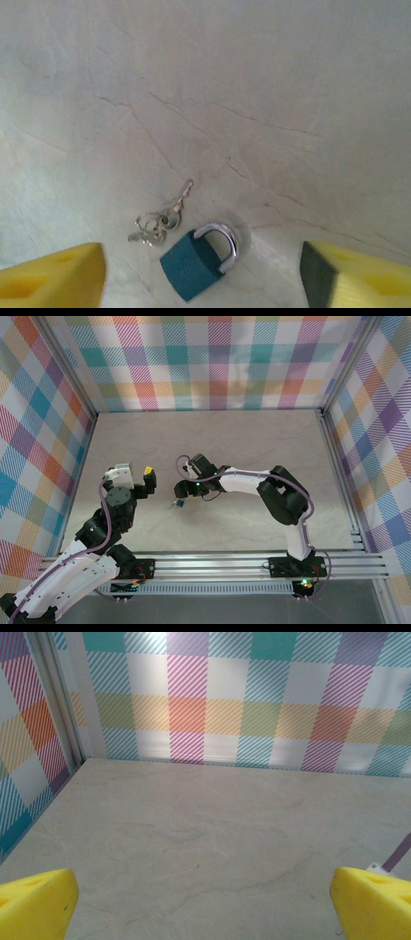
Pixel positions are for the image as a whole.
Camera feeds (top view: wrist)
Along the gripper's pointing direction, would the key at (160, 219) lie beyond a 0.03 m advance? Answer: yes
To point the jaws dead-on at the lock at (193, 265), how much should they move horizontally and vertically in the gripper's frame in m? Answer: left 0.004 m, down 0.028 m
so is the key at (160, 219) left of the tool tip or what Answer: yes
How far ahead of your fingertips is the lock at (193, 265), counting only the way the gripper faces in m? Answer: 0.022 m
